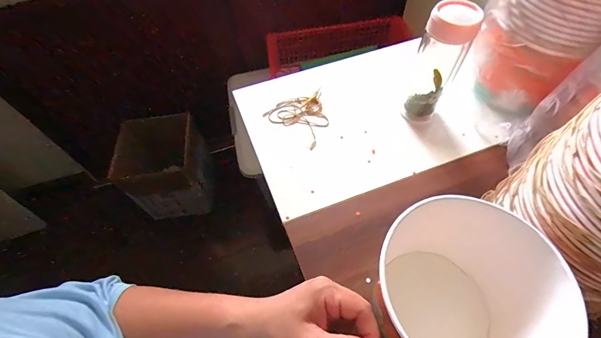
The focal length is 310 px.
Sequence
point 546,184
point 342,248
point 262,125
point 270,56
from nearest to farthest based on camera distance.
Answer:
point 546,184 → point 342,248 → point 262,125 → point 270,56

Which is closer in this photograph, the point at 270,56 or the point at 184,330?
the point at 184,330

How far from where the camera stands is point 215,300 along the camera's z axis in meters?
0.311

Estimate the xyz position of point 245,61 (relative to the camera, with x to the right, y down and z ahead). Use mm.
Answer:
(-181, -354, 1025)

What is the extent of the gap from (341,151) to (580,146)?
29.2cm

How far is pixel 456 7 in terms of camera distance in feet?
1.333

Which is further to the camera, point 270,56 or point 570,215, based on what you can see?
point 270,56

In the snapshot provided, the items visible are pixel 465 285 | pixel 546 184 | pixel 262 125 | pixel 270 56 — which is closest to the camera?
pixel 546 184

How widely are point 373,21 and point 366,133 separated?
670mm

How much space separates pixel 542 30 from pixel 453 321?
1.266 ft

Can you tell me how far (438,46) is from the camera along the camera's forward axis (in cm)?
54.1

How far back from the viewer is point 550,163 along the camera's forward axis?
1.015 feet

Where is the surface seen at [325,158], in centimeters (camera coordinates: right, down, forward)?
(3.9, -1.8, 50.0)

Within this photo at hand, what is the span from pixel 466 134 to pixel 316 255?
325mm

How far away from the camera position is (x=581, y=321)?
0.250 m

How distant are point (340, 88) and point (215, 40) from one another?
42.7cm

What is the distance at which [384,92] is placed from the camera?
1.853ft

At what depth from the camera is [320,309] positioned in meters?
0.263

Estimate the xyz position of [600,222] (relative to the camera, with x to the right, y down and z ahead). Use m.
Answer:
(0.249, 0.044, 0.261)

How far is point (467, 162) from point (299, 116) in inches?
11.03

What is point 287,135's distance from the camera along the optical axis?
52.3cm

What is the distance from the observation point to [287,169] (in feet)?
1.611
